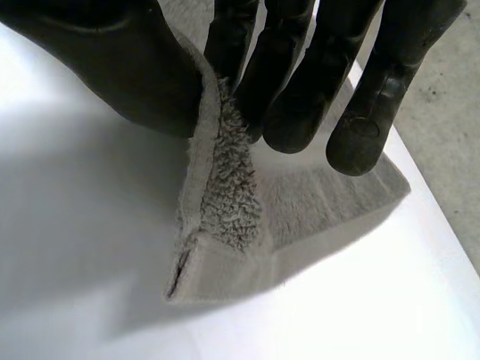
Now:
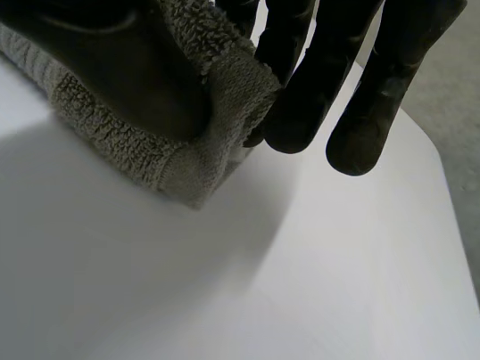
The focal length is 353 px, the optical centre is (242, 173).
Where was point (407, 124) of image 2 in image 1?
out of view
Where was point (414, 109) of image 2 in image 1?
out of view
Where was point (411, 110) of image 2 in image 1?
out of view
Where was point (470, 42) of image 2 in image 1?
out of view
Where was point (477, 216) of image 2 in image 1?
out of view
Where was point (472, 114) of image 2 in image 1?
out of view
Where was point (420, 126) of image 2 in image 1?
out of view
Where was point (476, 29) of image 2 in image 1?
out of view
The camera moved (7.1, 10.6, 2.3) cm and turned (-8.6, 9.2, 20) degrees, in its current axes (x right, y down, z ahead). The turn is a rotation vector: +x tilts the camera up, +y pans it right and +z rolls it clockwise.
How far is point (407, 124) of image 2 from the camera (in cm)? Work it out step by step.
Match in image 1: out of view, so can't triangulate
Estimated depth ≈ 55.8 cm
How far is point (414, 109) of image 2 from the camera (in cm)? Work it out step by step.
Match in image 1: out of view, so can't triangulate
Estimated depth ≈ 60.1 cm
